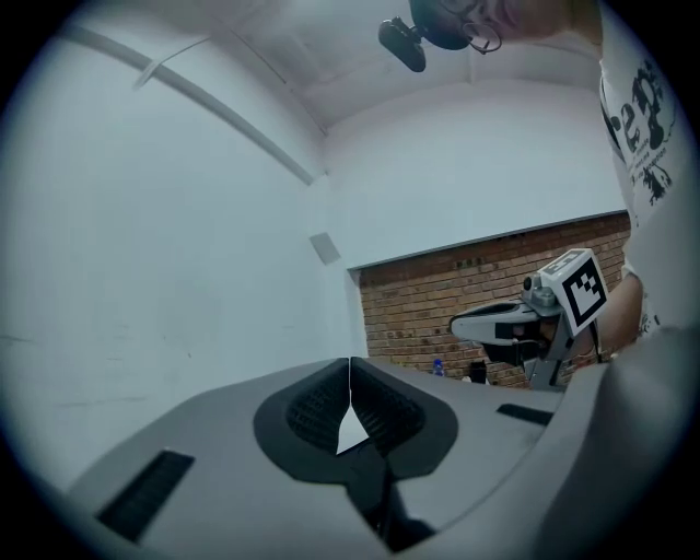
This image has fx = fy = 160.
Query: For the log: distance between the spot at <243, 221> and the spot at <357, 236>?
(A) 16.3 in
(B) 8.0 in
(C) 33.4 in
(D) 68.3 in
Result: C
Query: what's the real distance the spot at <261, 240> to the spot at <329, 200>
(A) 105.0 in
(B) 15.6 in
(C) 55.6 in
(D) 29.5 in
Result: D
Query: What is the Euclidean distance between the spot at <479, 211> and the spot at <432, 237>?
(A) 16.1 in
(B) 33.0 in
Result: A
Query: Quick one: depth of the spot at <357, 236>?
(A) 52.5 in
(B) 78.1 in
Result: A
